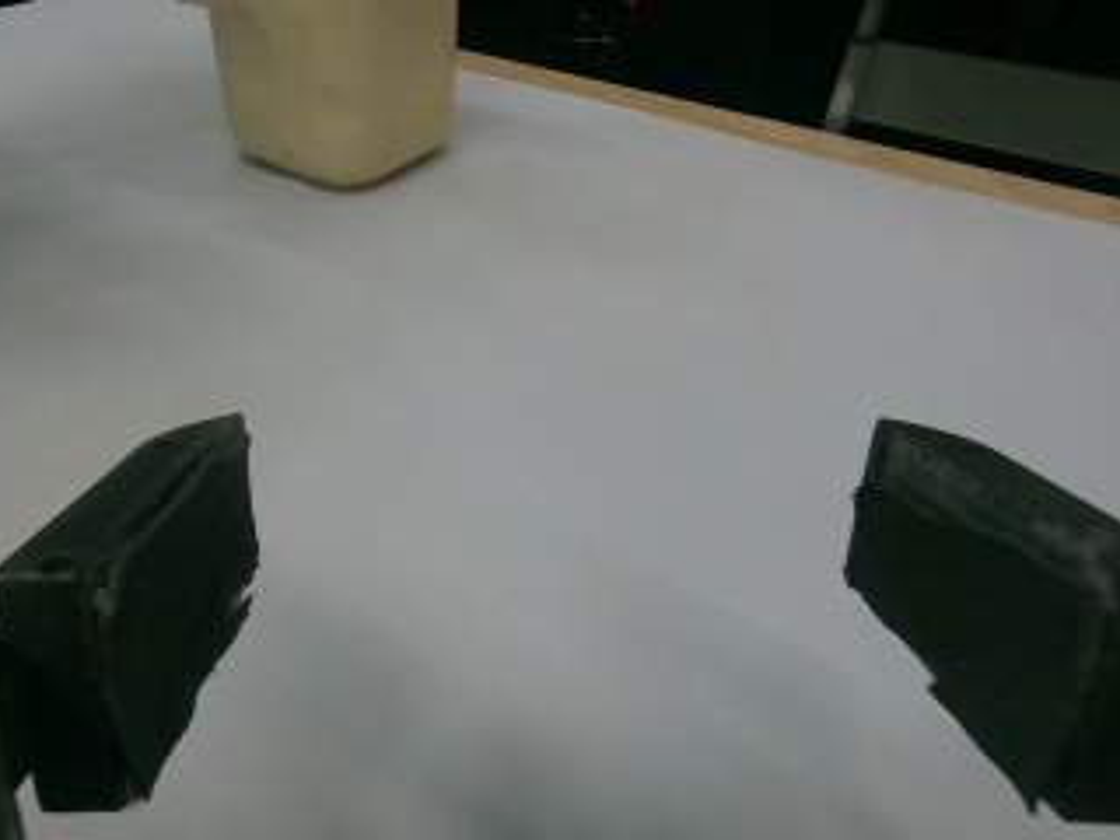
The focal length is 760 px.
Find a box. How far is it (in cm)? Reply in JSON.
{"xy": [337, 89], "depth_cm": 29.3}
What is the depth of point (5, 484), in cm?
19.3
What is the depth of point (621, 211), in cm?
32.1
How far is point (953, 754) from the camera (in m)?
0.147
